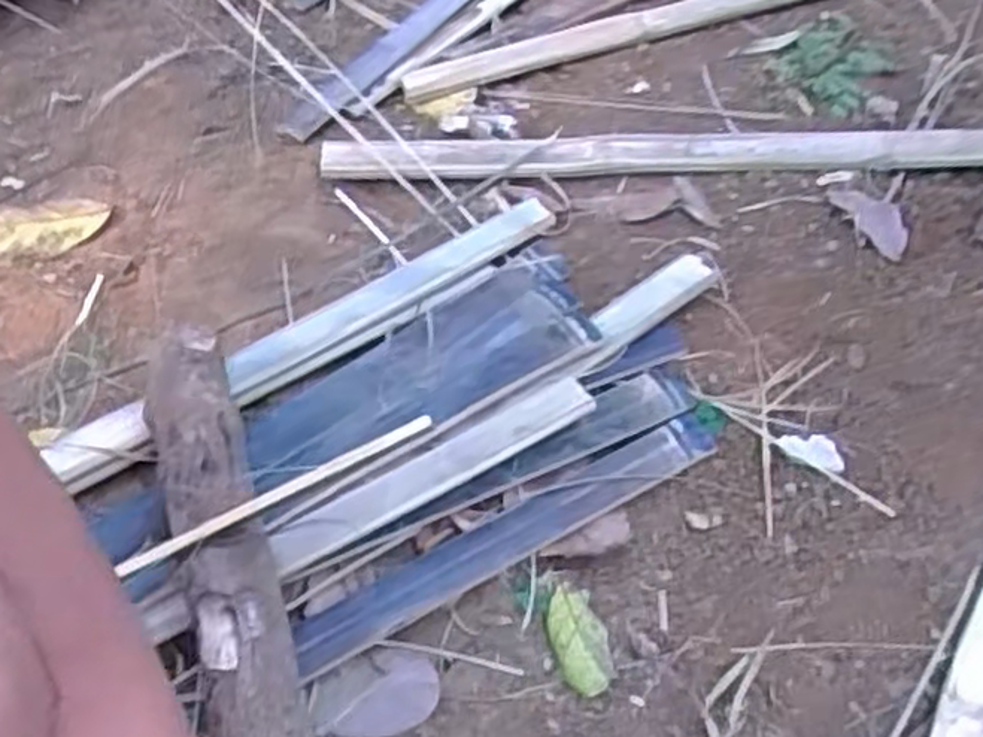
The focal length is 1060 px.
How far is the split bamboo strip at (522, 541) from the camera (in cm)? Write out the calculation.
Edge pixels: (298, 655), (708, 426)
True span ~ 27.6 cm
Span in the image = sqrt((708 - 298)**2 + (655 - 426)**2) = 470 px
Depth = focal length * true span / span in the image = 1060 * 27.6 / 470 = 62.2 cm
